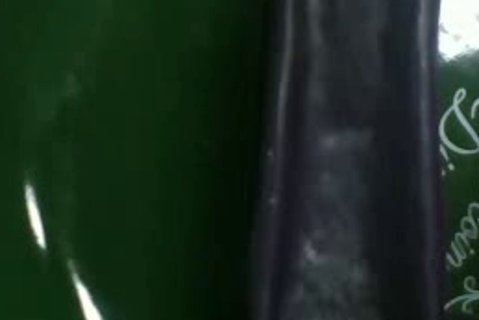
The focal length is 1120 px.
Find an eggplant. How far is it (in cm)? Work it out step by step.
Location: (350, 230)
Edges: (266, 130), (435, 134)
Span in pixels = sqrt((435 - 266)^2 + (134 - 130)^2) = 169 px
Actual span: about 2.7 cm
Distance = focal length * actual span / span in pixels = 1120 * 2.7 / 169 = 17.9 cm
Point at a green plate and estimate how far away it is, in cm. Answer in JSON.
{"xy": [71, 106], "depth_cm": 22.5}
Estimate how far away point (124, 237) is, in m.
0.222
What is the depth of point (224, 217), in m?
0.222
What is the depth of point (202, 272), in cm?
22.1
